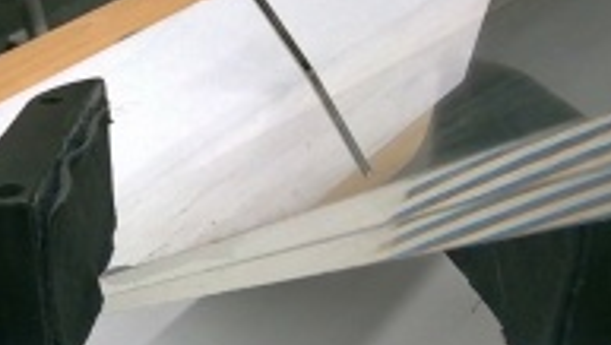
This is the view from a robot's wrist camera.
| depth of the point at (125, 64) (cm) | 42.7 |
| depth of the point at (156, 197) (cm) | 31.7 |
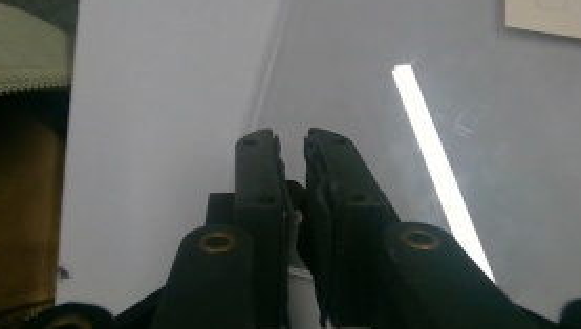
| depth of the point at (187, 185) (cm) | 12.3 |
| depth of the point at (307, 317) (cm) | 9.5 |
